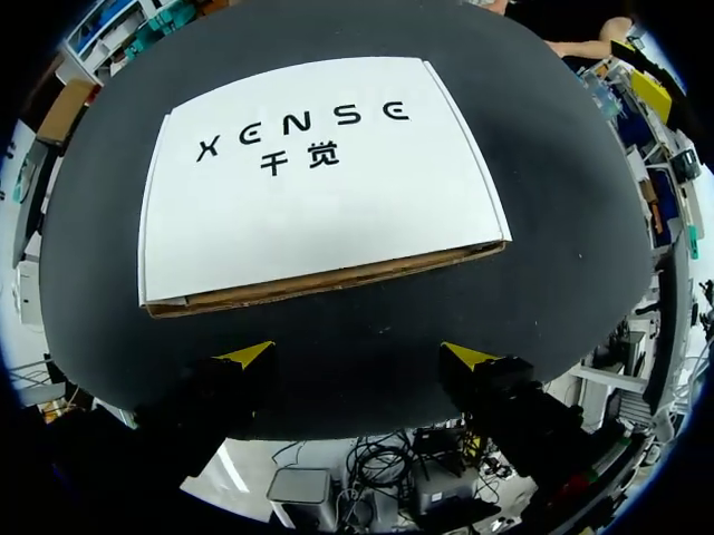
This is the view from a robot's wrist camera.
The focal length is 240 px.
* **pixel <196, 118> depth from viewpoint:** 0.104 m
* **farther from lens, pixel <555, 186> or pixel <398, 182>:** Pixel <555, 186>
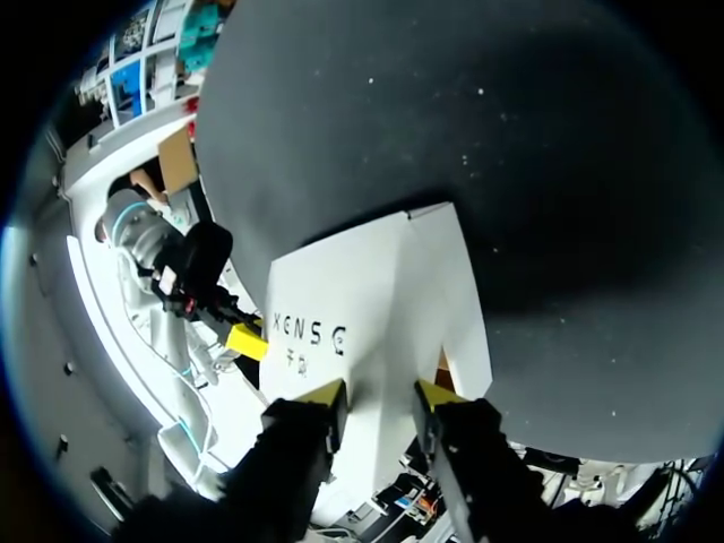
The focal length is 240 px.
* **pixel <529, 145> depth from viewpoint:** 0.076 m
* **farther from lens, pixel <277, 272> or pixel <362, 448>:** Pixel <277, 272>
